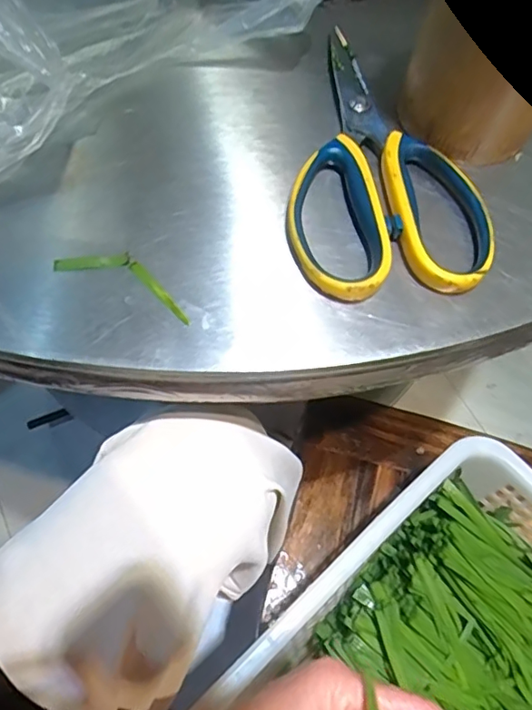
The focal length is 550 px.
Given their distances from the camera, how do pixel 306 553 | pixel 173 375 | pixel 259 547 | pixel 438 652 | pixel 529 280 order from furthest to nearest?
pixel 306 553 → pixel 438 652 → pixel 259 547 → pixel 529 280 → pixel 173 375

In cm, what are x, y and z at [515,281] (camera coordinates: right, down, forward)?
(12.5, -3.7, 27.4)

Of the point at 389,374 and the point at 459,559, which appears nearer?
the point at 389,374

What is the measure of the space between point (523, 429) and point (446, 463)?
0.68 m

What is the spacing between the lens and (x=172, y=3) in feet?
1.09

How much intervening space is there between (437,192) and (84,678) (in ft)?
1.03

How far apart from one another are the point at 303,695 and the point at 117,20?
38.1 cm

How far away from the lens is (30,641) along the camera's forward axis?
265 millimetres

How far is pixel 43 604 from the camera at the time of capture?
26.9cm

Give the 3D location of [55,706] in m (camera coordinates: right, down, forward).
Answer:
(-0.104, 0.174, 0.270)

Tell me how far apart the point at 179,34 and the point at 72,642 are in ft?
1.14

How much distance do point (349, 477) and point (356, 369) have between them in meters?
0.28

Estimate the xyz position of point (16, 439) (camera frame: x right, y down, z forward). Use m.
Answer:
(-0.415, 0.141, 0.908)

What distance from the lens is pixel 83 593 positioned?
0.27 m

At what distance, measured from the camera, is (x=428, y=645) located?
0.39m

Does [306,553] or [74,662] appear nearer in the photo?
[74,662]

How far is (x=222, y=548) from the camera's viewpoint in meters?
0.28

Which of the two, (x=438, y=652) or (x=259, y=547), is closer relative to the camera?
(x=259, y=547)

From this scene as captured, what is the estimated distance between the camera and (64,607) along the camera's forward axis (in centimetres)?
26.5

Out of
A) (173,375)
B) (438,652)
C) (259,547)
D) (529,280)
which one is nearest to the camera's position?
(173,375)

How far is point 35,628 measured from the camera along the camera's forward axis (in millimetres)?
266

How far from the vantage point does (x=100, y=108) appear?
328mm

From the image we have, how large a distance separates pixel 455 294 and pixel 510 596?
0.28 m
